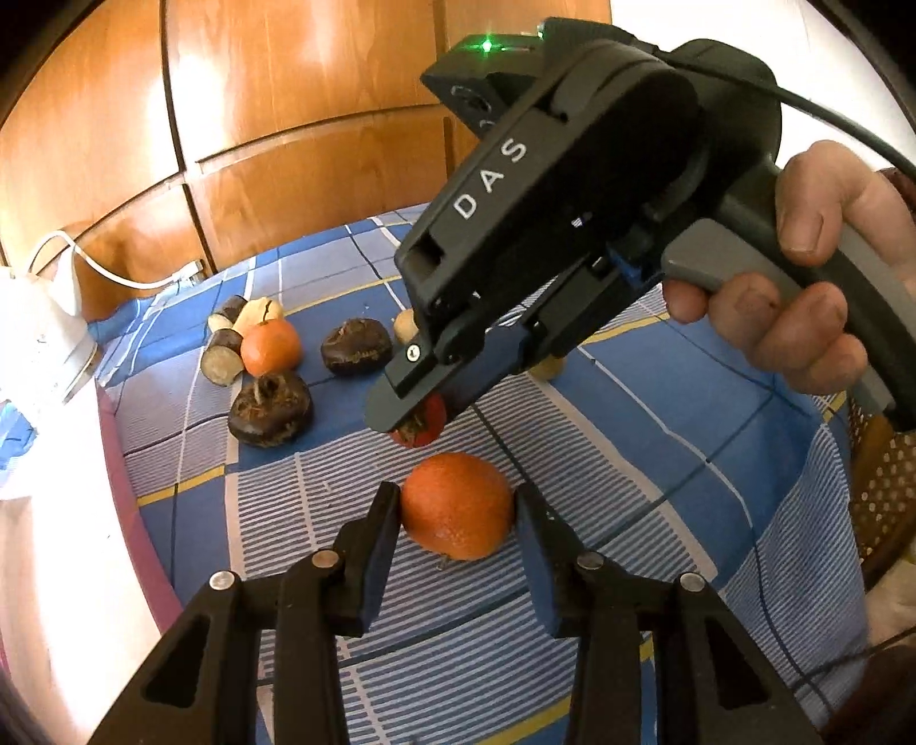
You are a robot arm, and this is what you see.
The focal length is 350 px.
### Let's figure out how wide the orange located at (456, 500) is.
3.8 cm.

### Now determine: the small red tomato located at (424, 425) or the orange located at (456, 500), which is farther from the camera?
The small red tomato.

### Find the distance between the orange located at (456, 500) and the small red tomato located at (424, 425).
3.9 cm.

